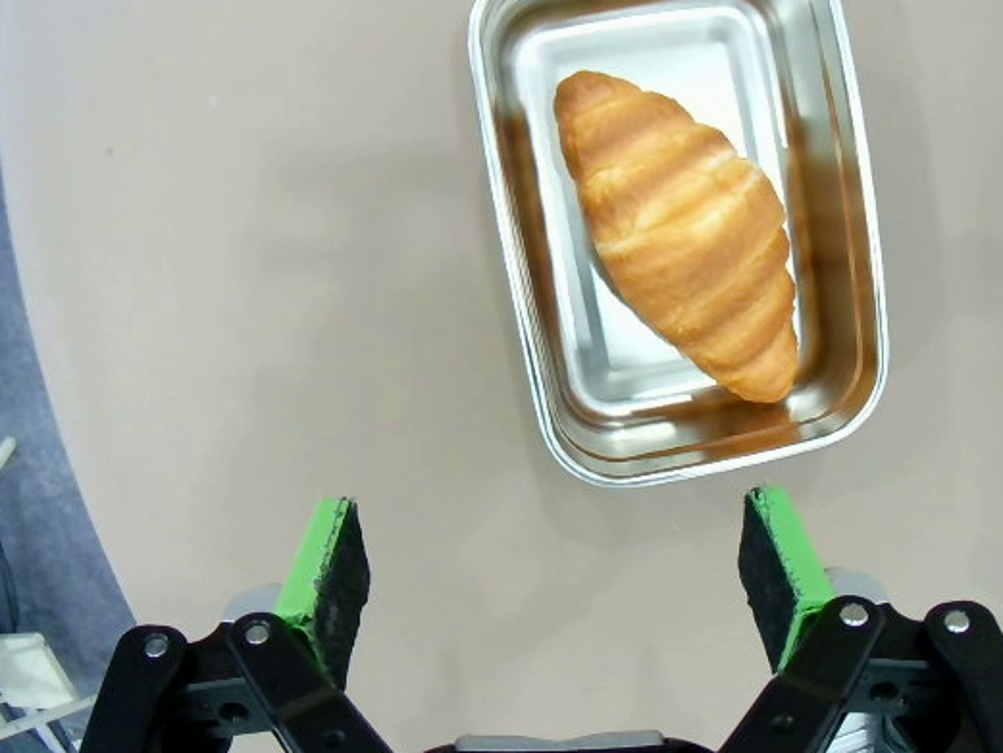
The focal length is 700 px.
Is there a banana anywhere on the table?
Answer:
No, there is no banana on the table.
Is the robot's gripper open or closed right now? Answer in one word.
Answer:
Open
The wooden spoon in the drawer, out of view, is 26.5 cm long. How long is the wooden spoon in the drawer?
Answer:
The wooden spoon in the drawer is 26.5 cm long.
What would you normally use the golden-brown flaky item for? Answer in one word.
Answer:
Eating
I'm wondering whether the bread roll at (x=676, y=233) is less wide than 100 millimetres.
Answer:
Yes
